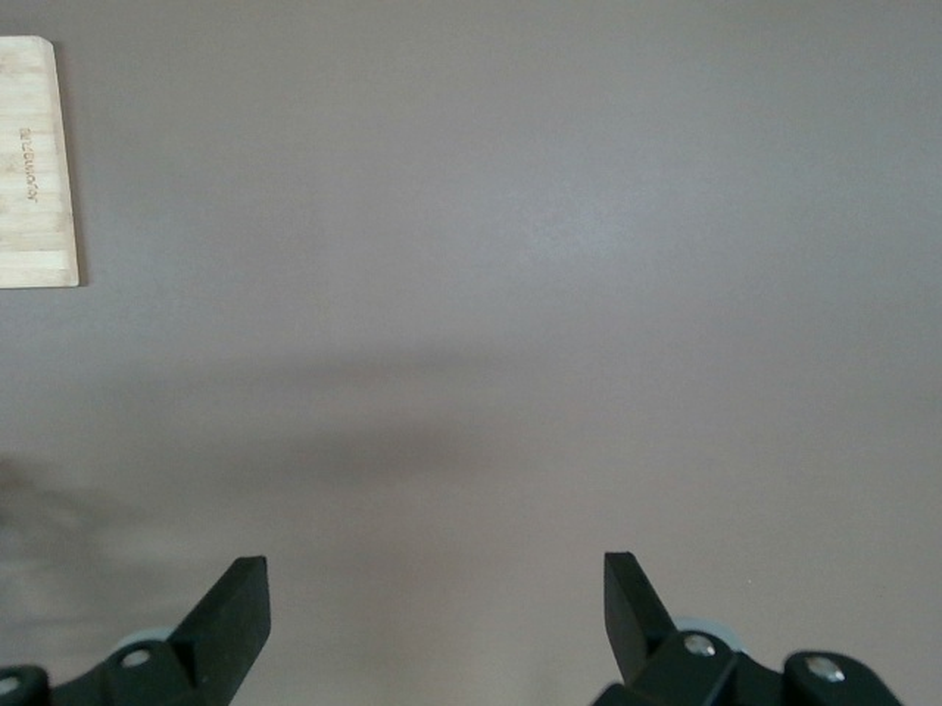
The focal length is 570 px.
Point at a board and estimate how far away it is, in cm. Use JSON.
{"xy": [37, 231], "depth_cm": 57.2}
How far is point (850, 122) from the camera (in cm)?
55.5
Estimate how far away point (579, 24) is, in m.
0.549
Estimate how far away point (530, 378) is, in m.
0.593
